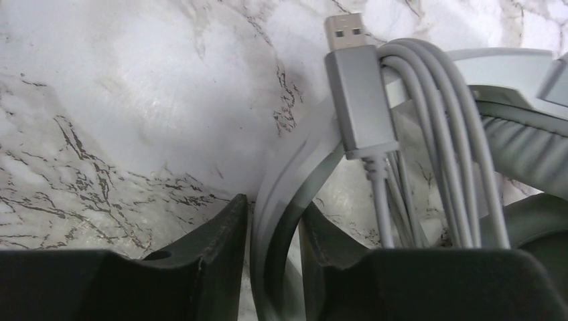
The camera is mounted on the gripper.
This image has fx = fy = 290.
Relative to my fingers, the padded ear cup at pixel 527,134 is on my right.
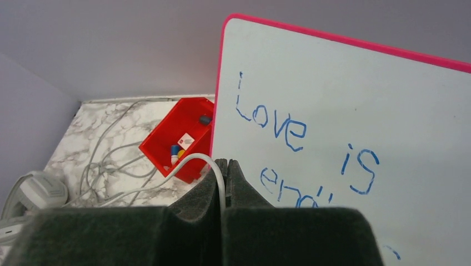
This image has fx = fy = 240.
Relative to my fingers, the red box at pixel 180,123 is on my left.
